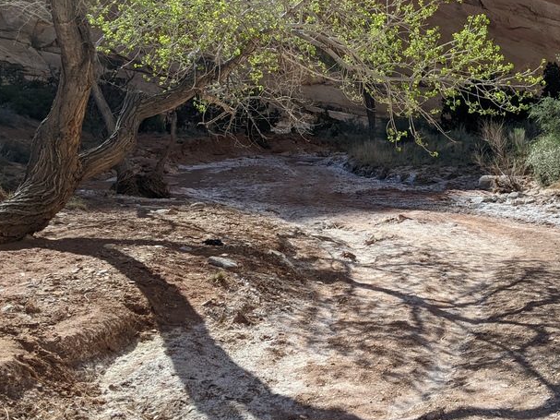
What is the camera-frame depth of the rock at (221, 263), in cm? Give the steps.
Edge pixels: (207, 259), (238, 266)
True size across the view ≈ 29.9 cm
Size in pixels = √((238 - 207)² + (266 - 259)²) = 32 px
Focal length ≈ 740 px
Depth = focal length · true size / size in pixels = 740 · 29.9 / 32 = 691.4 cm
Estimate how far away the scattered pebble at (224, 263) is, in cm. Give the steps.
Edge pixels: (207, 259), (238, 266)
True size across the view ≈ 30.3 cm
Size in pixels = √((238 - 207)² + (266 - 259)²) = 32 px
Depth = focal length · true size / size in pixels = 740 · 30.3 / 32 = 700.7 cm
